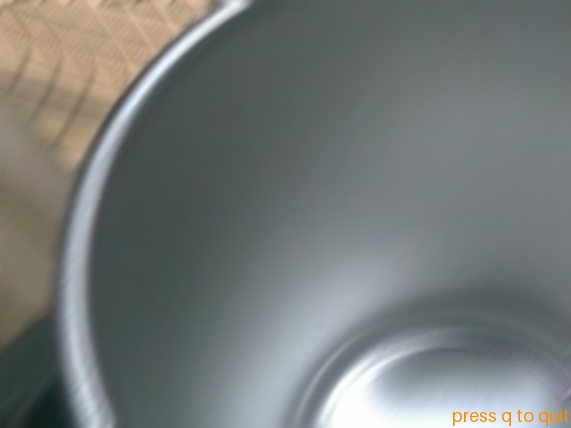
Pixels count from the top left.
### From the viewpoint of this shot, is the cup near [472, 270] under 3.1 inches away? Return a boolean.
false

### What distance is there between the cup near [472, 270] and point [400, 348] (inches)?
0.8 inches

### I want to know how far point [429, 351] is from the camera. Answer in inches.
4.8 inches

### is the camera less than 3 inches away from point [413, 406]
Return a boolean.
false

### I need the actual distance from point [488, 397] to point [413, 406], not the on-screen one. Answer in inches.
0.5 inches

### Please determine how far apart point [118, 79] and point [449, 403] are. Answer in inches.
7.5 inches

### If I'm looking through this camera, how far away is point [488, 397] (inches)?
4.5 inches

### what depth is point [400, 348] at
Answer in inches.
4.8 inches

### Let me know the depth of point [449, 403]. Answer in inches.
4.5 inches

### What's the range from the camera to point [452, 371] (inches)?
4.6 inches

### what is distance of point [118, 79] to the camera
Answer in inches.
10.5 inches

